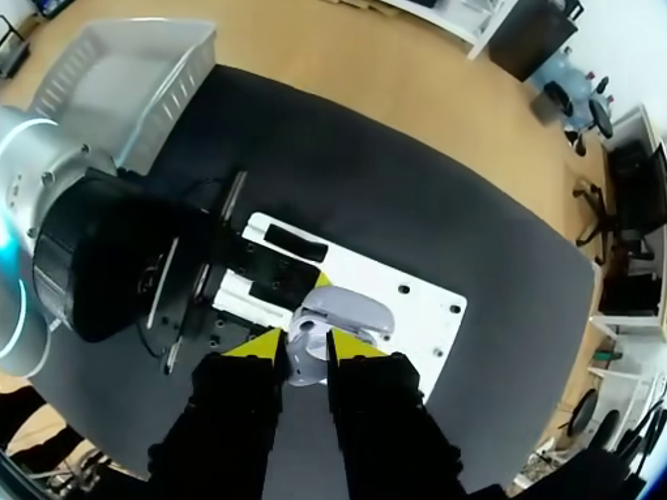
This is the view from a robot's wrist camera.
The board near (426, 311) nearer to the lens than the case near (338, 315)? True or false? false
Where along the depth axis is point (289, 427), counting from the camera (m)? It's about 0.296 meters away.
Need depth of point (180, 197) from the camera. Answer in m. Around 0.305 meters.
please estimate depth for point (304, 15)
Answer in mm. It's 1187 millimeters away.
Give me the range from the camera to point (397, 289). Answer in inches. About 12.8 inches.
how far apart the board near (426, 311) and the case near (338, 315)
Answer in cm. I get 23.2 centimeters.
